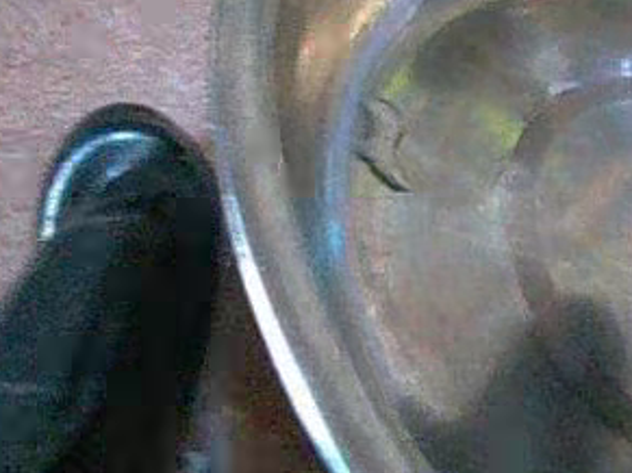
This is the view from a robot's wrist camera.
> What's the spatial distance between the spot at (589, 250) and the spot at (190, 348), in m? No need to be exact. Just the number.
0.07
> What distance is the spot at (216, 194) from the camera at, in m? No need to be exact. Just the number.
0.10
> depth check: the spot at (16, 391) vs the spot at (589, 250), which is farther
spot at (589, 250)
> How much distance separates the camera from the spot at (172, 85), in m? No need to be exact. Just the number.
0.12
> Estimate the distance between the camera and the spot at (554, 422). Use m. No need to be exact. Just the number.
0.12
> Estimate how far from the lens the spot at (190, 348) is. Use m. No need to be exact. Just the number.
0.09
